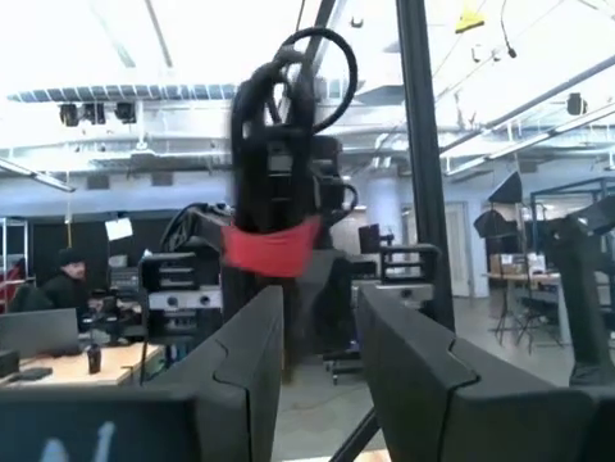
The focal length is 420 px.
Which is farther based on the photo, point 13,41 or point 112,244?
point 112,244

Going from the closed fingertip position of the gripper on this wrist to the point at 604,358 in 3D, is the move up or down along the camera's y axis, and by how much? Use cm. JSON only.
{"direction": "down", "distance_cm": 17.8}

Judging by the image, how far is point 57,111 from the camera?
4133 mm

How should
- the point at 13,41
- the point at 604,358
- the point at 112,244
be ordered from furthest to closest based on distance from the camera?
1. the point at 112,244
2. the point at 13,41
3. the point at 604,358

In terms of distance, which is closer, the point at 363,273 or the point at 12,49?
the point at 363,273

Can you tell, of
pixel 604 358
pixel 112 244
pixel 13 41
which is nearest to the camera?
pixel 604 358

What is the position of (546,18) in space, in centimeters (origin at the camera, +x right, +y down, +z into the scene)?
(202.8, -180.5, 363.1)

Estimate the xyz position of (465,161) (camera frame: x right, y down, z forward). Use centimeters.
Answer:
(193.9, -85.9, 521.9)

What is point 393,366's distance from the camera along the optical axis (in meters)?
0.078

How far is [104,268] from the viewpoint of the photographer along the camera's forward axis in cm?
445.9

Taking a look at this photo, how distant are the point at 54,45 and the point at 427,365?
4.427 metres

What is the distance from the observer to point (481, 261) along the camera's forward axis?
16.402ft

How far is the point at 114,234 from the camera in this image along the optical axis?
4624 millimetres

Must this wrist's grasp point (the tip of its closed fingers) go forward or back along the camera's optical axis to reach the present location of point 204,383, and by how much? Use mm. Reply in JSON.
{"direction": "back", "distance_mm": 51}

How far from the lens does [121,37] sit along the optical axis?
3498 mm

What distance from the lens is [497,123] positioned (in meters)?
4.916

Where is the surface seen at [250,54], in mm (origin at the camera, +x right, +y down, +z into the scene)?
(-542, -1656, 3883)

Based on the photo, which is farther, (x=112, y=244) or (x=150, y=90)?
(x=112, y=244)

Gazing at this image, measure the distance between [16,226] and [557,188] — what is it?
20.338 ft

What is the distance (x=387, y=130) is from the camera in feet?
15.767

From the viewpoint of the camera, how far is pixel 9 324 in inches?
77.48

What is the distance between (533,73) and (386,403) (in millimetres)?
5066

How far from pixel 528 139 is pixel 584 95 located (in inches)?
27.80

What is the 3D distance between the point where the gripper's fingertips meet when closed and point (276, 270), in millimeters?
109

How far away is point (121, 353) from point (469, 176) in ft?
14.736

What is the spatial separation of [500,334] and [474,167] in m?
1.994

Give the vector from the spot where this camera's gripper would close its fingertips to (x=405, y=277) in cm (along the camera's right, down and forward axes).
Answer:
(5.5, 0.9, 14.8)
